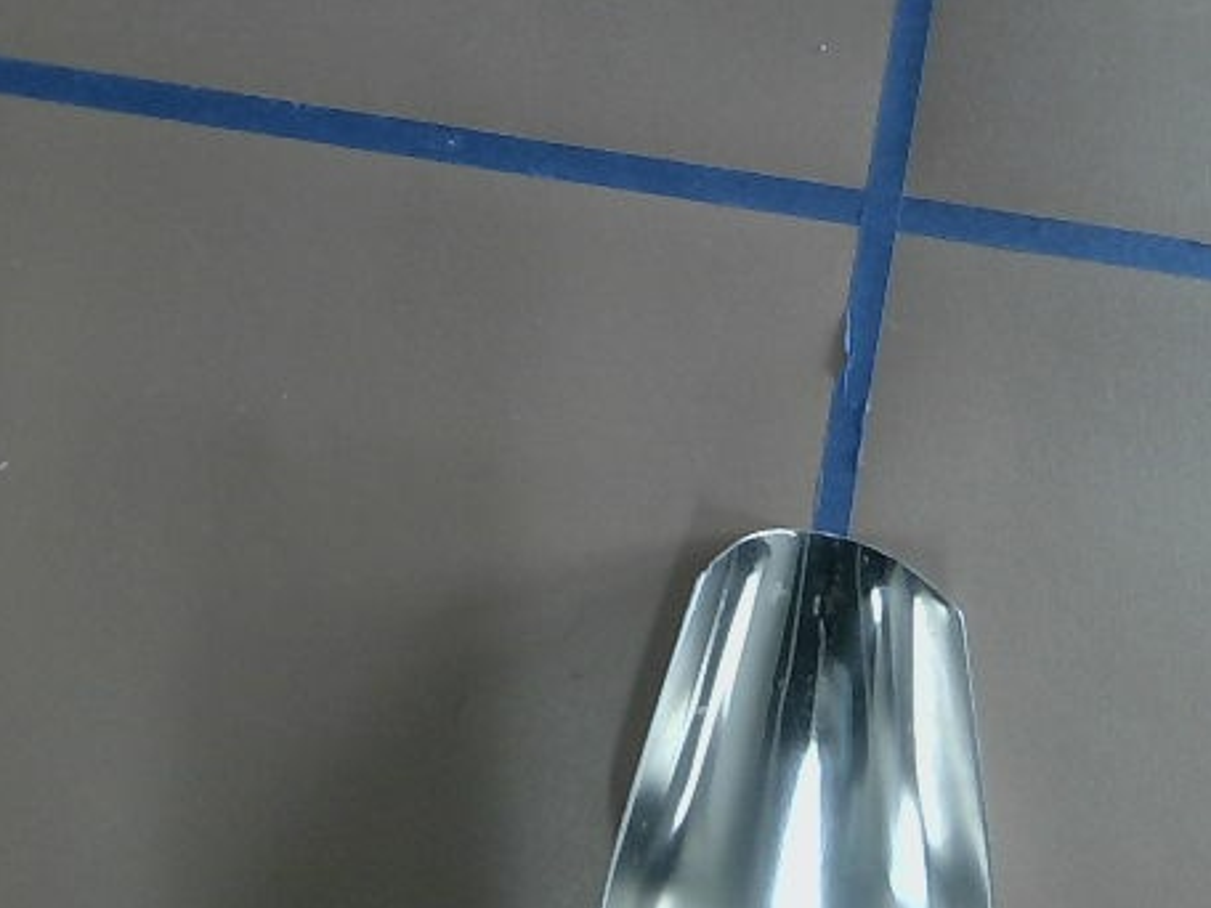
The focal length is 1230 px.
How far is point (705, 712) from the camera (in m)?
0.31
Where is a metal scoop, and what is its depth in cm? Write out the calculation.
Position in the image: (800, 888)
Opposite edges: (636, 783), (978, 783)
Size in pixels = 978 - 636 = 342 px
True size ≈ 8.9 cm
Depth = focal length × true size / size in pixels = 1230 × 8.9 / 342 = 32.0 cm
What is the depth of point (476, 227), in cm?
33.3
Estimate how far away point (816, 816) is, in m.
0.31
